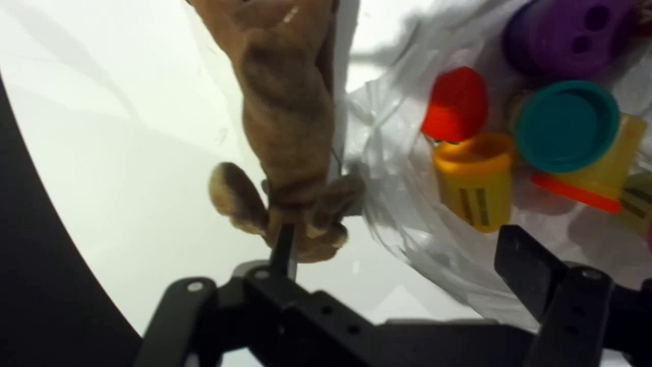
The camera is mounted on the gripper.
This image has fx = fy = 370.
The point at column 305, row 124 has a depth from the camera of 20.4 cm.
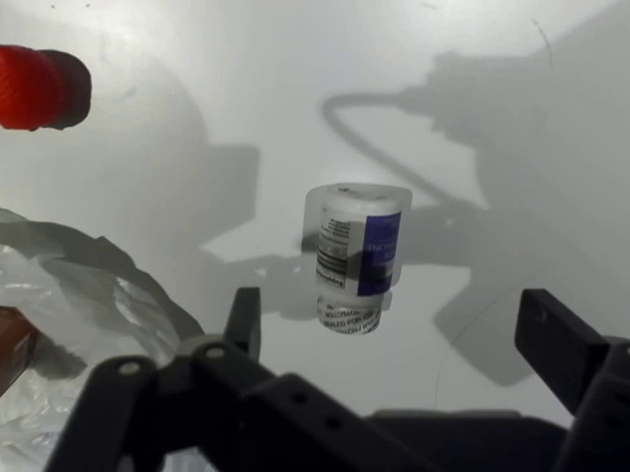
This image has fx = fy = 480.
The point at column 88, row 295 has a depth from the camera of 27.2 cm.
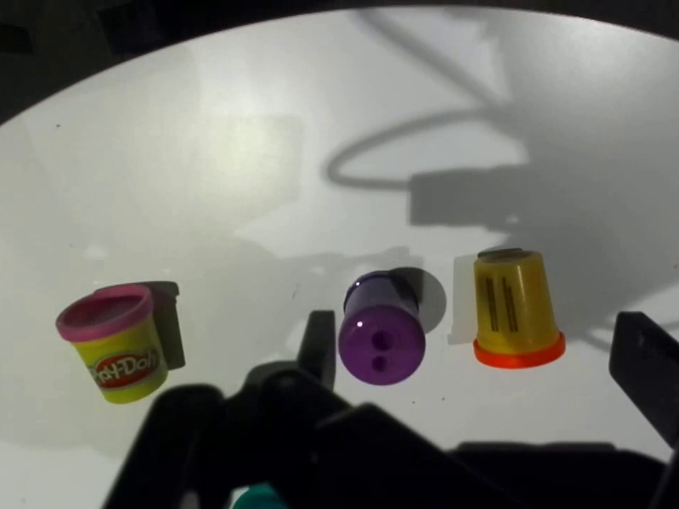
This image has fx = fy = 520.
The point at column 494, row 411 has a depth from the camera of 33.8 cm.
